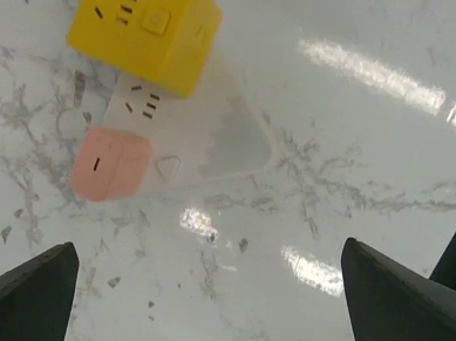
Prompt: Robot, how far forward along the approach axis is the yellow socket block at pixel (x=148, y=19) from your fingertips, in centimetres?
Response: 13.9

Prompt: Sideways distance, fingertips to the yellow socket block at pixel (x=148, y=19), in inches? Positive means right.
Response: -1.2

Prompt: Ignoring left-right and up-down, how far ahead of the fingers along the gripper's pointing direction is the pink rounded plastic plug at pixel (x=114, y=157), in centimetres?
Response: 10.6

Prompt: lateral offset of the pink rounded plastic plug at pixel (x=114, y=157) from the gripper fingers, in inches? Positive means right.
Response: -2.2

